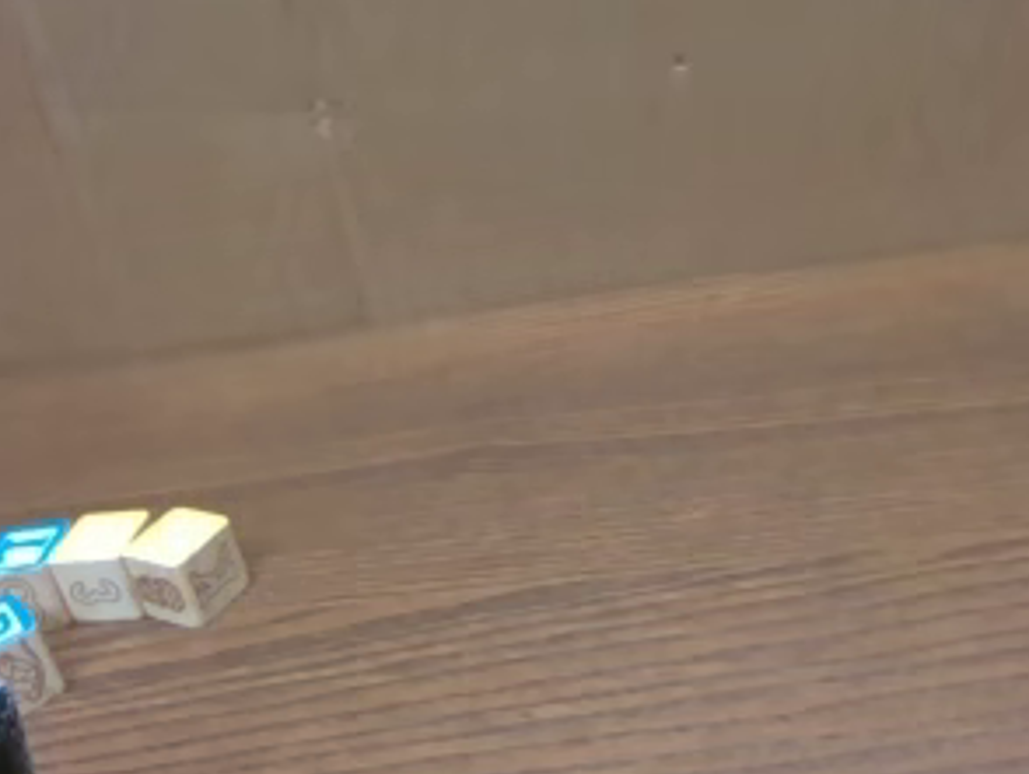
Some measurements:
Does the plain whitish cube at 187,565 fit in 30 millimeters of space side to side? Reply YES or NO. NO
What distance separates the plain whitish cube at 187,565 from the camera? ~413 millimeters
